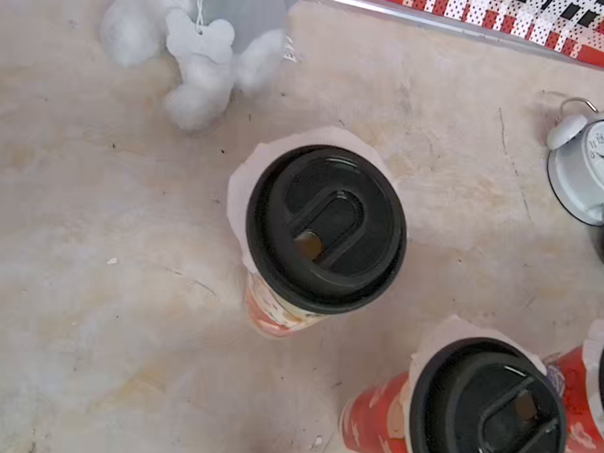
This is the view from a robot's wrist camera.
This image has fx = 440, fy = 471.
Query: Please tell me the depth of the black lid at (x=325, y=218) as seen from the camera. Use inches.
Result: 8.9
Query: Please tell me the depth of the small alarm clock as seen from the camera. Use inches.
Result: 20.6
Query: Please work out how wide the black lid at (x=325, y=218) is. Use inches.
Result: 3.3
